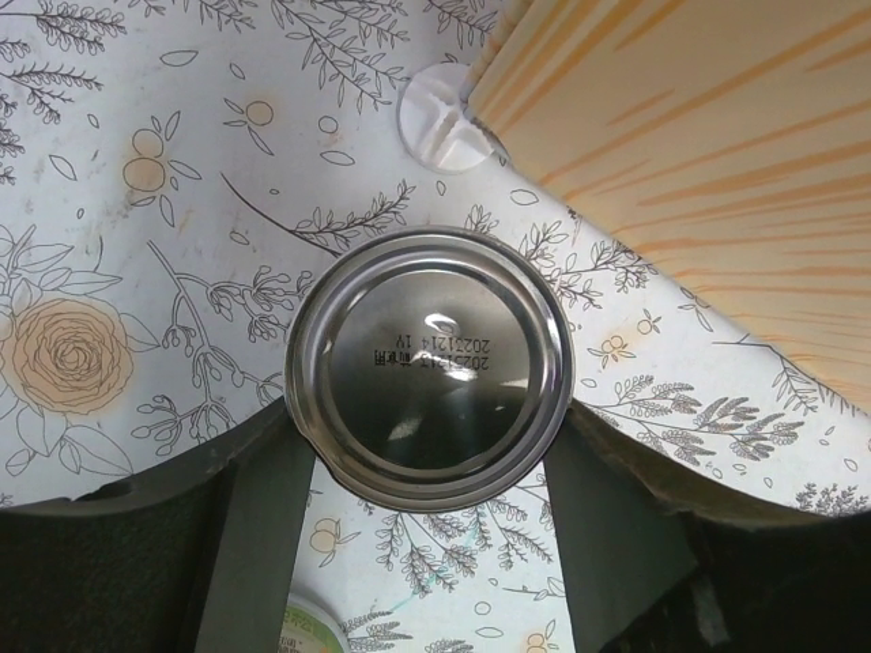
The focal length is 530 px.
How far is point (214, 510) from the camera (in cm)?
8.3
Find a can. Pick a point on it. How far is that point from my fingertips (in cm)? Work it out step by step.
Where the fingertips would meet: pixel (425, 399), depth ≈ 14.9 cm
Can: pixel (428, 366), depth ≈ 11.7 cm
Forward = object depth - fingertip depth = 11.7 - 14.9 = -3.2 cm
Right of the fingertips ≈ 0.1 cm
Down from the fingertips ≈ -1.1 cm
Total distance = sqrt(forward^2 + right^2 + down^2) = sqrt((-3.2)^2 + 0.1^2 + (-1.1)^2) = 3.4 cm
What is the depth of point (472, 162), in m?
0.179
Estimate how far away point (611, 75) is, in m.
0.104
